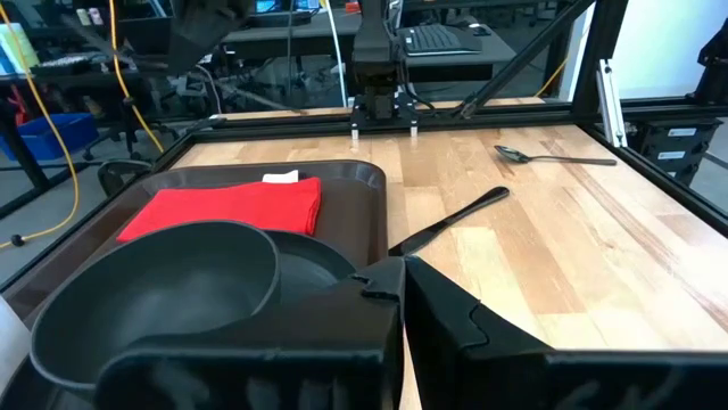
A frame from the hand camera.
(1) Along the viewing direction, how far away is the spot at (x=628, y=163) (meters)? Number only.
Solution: 0.544
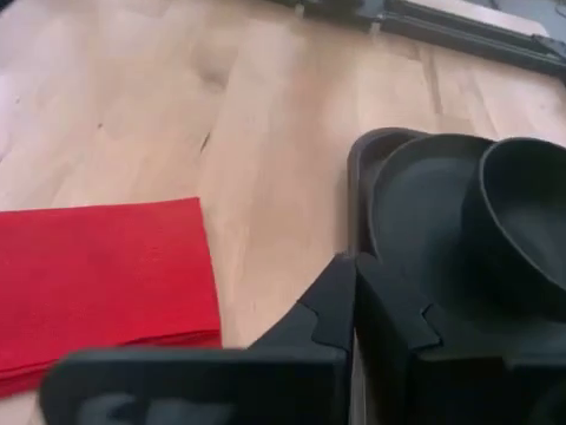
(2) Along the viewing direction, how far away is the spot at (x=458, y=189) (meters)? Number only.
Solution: 0.351
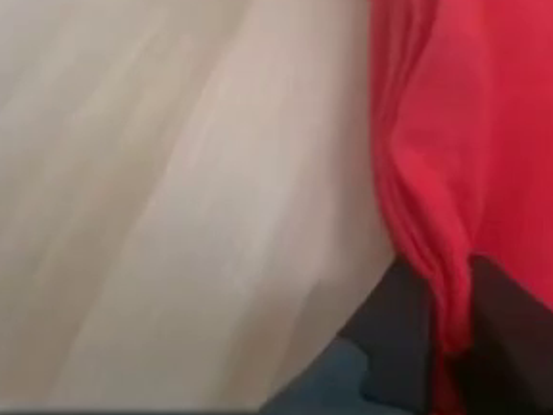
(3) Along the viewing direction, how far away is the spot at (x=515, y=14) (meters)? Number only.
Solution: 0.117
